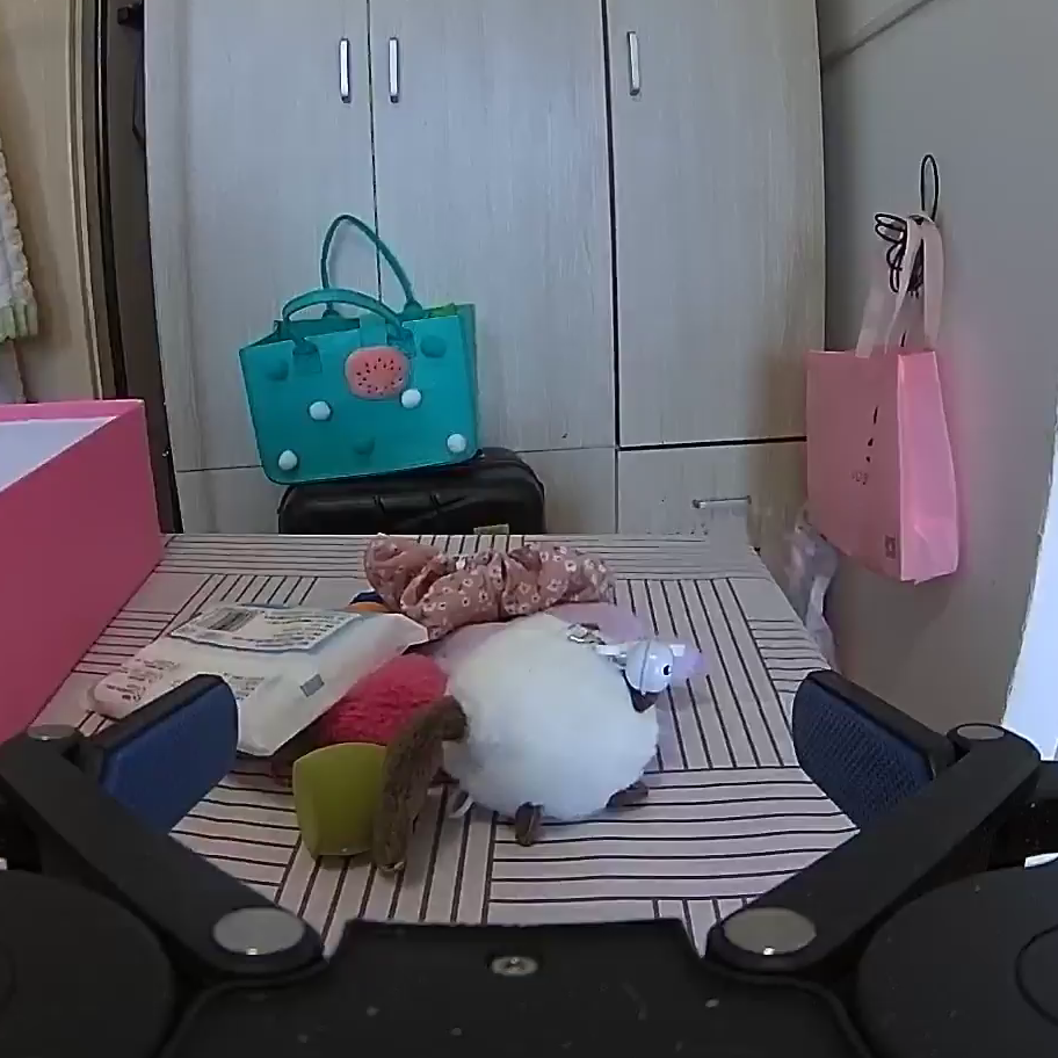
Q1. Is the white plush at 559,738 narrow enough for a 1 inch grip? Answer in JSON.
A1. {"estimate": false}

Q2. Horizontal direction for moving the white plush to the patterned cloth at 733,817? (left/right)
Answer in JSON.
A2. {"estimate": "right"}

